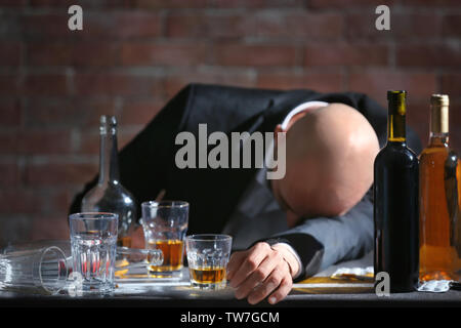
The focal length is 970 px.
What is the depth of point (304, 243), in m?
1.626
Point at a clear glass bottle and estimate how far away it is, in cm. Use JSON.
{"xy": [112, 185], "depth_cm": 170.4}
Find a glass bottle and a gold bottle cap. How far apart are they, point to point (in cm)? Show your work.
Glass bottle: at (396, 202), depth ≈ 143.9 cm
Gold bottle cap: at (439, 114), depth ≈ 145.9 cm
Offset in the image plane ≈ 14.9 cm
Depth offset = 145.9 - 143.9 = 2.0 cm
Total distance = sqrt(offset in the image plane^2 + depth offset^2) = sqrt(14.9^2 + 2.0^2) = 15.0 cm
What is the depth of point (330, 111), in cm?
164.6
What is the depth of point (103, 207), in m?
1.680
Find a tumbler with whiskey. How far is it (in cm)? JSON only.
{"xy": [166, 235], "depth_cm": 164.2}
